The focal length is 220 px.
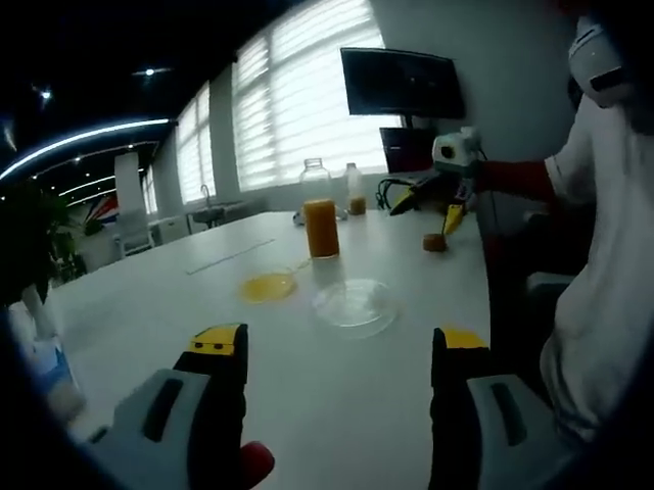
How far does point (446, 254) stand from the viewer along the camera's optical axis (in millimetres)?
386

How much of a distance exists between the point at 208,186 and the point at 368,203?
90.42 inches

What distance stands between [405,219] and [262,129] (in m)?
1.679

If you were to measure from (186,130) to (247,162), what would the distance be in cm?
217.1

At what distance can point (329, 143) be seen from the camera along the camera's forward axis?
1.452 m

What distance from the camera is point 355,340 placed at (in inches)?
8.23

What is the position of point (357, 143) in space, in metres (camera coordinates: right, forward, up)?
(0.153, 1.340, 0.607)

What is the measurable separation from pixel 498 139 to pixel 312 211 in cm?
109.3

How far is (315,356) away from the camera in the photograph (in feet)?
0.627

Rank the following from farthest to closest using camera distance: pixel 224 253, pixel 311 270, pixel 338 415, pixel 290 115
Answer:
1. pixel 290 115
2. pixel 224 253
3. pixel 311 270
4. pixel 338 415

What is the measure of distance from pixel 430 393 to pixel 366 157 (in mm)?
1364

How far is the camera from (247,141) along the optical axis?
189.7 centimetres

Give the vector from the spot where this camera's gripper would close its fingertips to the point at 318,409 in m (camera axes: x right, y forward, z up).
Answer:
(-0.010, 0.004, -0.087)

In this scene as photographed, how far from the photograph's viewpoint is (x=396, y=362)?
0.168 meters

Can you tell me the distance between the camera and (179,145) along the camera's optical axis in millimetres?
3018

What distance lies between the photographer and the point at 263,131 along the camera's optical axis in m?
1.764

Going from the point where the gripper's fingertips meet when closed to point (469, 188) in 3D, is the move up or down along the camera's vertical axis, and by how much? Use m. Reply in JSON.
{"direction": "up", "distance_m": 0.124}

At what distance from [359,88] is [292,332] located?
951 millimetres

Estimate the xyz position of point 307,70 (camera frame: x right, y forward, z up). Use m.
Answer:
(-0.218, 1.374, 1.330)

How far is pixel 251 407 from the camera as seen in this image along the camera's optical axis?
127mm

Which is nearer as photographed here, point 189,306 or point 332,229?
point 189,306

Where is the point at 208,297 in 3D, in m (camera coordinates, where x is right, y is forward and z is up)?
(-0.220, 0.323, -0.110)

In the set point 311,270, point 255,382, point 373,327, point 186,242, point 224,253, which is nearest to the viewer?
point 255,382

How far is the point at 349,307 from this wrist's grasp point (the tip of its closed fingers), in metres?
0.155

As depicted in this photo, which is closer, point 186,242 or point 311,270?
point 311,270

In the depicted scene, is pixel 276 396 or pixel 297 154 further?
pixel 297 154

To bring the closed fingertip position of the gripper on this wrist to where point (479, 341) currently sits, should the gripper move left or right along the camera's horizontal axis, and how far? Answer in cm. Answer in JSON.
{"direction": "right", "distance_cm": 7.3}
